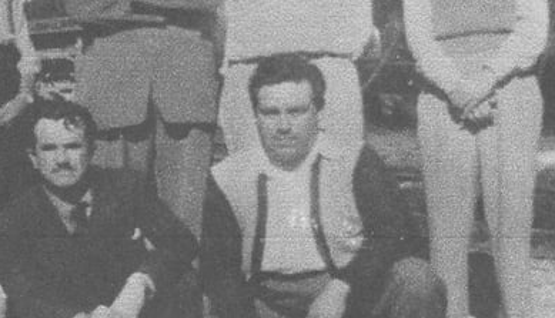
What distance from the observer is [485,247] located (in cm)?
514

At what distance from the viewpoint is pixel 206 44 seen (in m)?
3.17

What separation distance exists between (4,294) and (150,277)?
1.26 feet

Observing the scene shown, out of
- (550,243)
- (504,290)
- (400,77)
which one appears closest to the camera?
(504,290)

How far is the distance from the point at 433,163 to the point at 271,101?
0.83 metres

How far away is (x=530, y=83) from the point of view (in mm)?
3468

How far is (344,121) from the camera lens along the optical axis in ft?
10.8

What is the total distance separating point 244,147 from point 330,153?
0.36 meters

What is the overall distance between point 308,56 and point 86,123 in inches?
30.6

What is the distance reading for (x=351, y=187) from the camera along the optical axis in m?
3.02

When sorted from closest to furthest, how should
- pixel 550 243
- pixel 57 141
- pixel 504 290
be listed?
1. pixel 57 141
2. pixel 504 290
3. pixel 550 243

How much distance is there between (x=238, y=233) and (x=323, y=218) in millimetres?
230

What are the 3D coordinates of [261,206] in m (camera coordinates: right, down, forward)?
(-0.04, 0.13, 2.97)

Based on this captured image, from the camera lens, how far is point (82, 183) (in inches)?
113

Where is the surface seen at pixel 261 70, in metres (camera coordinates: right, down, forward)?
(-0.04, -0.24, 2.96)

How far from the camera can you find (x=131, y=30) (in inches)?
121

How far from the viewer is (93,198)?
2.88 metres

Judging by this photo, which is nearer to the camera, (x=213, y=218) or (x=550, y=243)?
(x=213, y=218)

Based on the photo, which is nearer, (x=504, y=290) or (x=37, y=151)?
(x=37, y=151)

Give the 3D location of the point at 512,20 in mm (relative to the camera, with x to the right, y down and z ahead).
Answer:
(725, -430, 3454)

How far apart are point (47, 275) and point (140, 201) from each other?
32 cm

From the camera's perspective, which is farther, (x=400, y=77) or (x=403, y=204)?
(x=400, y=77)

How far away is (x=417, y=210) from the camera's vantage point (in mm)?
6179
